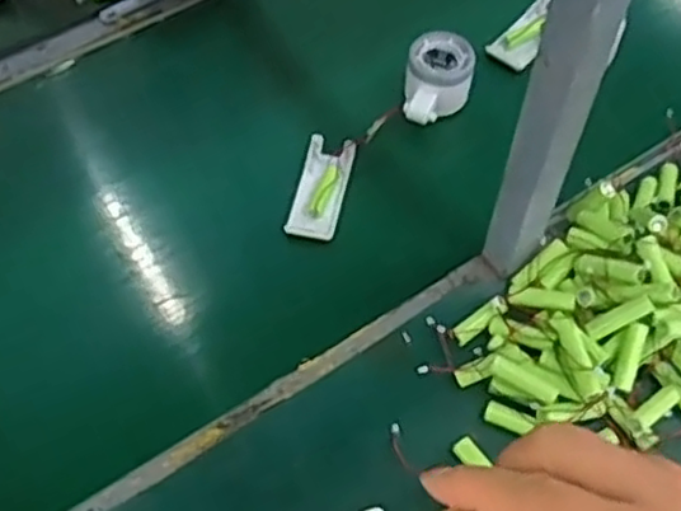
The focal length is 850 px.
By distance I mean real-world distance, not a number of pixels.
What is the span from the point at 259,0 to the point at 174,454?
50.1 cm

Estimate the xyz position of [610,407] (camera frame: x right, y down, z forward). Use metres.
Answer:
(0.187, 0.105, 0.590)

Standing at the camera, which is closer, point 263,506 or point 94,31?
point 263,506

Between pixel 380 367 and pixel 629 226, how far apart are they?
22.0cm

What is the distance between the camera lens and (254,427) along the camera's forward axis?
60.5 cm

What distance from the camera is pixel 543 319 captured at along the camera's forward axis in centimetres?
62.5

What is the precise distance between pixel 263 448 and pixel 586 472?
0.34 metres

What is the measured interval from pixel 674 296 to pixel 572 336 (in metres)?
0.08

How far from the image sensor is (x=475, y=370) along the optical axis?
1.963 ft

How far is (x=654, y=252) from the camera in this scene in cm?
61.1

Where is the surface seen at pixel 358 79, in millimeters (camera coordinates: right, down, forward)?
(18, -176, 851)

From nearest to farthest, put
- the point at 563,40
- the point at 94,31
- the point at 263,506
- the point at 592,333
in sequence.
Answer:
the point at 563,40
the point at 263,506
the point at 592,333
the point at 94,31

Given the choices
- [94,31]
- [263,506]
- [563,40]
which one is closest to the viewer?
[563,40]

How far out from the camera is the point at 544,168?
0.56m

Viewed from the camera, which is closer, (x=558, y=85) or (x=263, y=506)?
(x=558, y=85)

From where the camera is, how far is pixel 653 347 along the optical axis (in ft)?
1.96

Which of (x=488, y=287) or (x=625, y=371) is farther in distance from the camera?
(x=488, y=287)

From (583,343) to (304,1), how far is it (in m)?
0.50

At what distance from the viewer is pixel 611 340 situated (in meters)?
0.61

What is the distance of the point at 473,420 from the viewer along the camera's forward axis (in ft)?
1.96

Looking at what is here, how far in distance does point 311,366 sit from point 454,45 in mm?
328

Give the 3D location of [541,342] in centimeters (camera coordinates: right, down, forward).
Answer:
(14.5, 6.3, 61.3)

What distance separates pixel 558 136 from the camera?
1.762 ft
